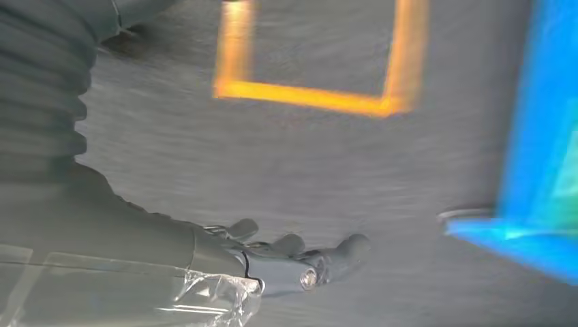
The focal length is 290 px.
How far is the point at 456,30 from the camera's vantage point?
1.049 ft

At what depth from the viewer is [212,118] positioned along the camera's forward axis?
0.345 metres

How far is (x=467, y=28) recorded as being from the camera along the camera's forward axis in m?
0.319

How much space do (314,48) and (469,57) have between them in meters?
0.176

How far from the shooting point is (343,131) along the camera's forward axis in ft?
1.165

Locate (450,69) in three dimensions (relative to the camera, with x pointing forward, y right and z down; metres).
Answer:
(0.333, 0.186, -0.112)

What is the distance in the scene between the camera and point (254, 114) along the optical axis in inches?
13.62

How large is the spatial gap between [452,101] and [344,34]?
152 millimetres

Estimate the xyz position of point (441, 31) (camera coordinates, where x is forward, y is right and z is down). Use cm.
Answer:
(32.1, 17.0, -15.0)

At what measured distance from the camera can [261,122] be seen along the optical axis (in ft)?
1.144

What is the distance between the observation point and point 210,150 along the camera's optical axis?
1.165ft

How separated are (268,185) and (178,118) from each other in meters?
0.134

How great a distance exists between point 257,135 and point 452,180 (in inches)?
10.09

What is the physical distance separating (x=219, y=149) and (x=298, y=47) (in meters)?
0.149

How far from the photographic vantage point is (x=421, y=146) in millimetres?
362

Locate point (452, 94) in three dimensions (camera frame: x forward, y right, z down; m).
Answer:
(0.342, 0.193, -0.086)

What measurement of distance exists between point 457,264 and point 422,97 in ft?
0.806

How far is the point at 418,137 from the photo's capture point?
14.12 inches
